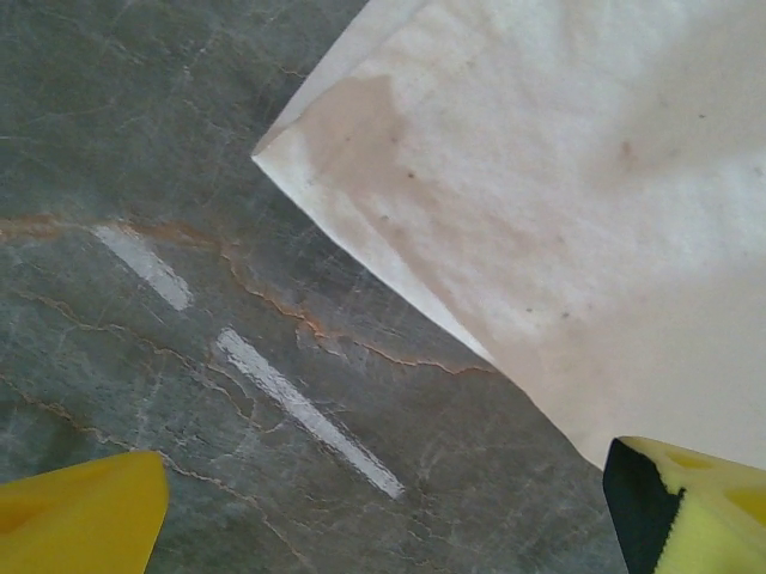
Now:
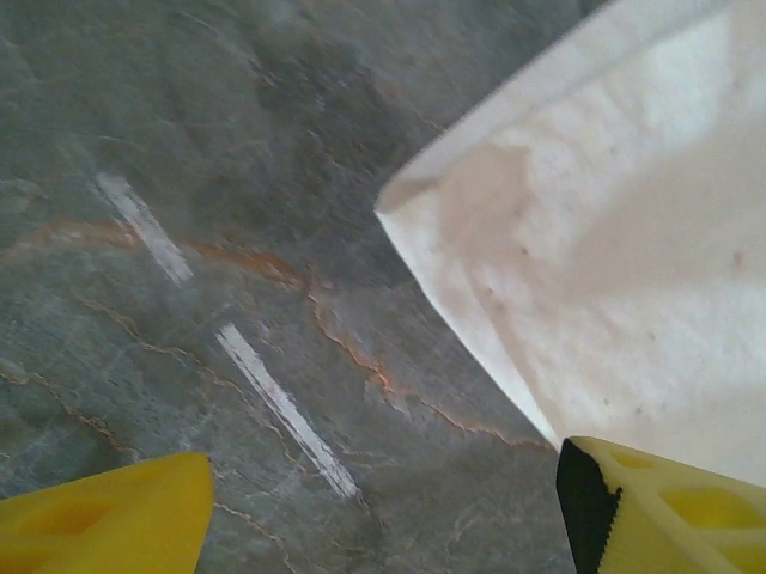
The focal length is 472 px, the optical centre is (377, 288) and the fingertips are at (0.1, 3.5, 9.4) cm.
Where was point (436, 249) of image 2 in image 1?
[313, 181]
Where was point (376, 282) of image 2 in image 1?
[281, 232]
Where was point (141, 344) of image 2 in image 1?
[80, 326]
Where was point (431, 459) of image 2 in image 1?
[379, 399]
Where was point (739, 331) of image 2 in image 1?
[649, 222]
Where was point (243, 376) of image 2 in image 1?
[180, 342]
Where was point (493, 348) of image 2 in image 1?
[401, 273]
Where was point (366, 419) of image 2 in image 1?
[306, 367]
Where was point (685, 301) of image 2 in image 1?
[585, 200]
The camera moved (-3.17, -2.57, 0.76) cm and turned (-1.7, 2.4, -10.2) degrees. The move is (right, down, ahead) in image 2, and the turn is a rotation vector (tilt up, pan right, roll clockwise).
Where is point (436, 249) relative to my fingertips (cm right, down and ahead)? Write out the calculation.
Same point in image 1: (313, 181)
Lens distortion: small
With the camera's turn undone = (313, 181) rotated by (1.7, -2.4, 10.2) degrees = (314, 154)
Parallax in x = 314 - 436 = -122 px
Pixels from centre = 314 - 377 = -63 px
Depth = (focal length × move right - pixels from centre × move ahead) / parallax = (472 × (-3.17) - (-63) × 0.76) / (-122) = (-1496.24 - (-47.88)) / (-122) = -1448.36 / (-122) = 11.9 cm
Right of the camera = (x - centre x) × depth / focal length = (436 - 377) × 11.9 / 472 = 1.5 cm
Down from the camera = (y - centre y) × depth / focal length = (249 - 288) × 11.9 / 472 = -1.0 cm
Offset = (right, down, depth) - fingertips = (1.5, -1.0, 11.9) - (0.1, 3.5, 9.4) = (1.4, -4.5, 2.5) cm
If I closed now, would that point be between the fingertips? no
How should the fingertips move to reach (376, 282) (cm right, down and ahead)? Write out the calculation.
Same point in image 1: (281, 232)
Lens distortion: small
With the camera's turn undone = (281, 232) rotated by (1.7, -2.4, 10.2) degrees = (273, 199)
Parallax in x = 273 - 376 = -103 px
Pixels from centre = 273 - 377 = -104 px
Depth = (focal length × move right - pixels from centre × move ahead) / parallax = (472 × (-3.17) - (-104) × 0.76) / (-103) = (-1496.24 - (-79.04)) / (-103) = -1417.2 / (-103) = 13.8 cm
Right of the camera = (x - centre x) × depth / focal length = (376 - 377) × 13.8 / 472 = 0.0 cm
Down from the camera = (y - centre y) × depth / focal length = (282 - 288) × 13.8 / 472 = -0.2 cm
Offset = (right, down, depth) - fingertips = (0.0, -0.2, 13.8) - (0.1, 3.5, 9.4) = (-0.1, -3.7, 4.4) cm
If I closed now, would that point be between the fingertips? no
